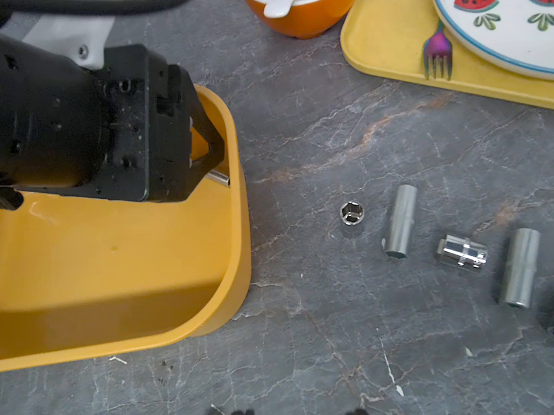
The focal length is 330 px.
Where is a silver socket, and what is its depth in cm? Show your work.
Location: (526, 242)
Edge pixels: (513, 307), (529, 229)
Span in pixels = √((529 − 513)² + (307 − 229)²) = 80 px
Real span ≈ 4.8 cm
Depth = focal length × real span / span in pixels = 330 × 4.8 / 80 = 19.8 cm
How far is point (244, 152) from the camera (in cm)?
28.1
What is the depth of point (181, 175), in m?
0.174
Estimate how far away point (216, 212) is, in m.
0.262
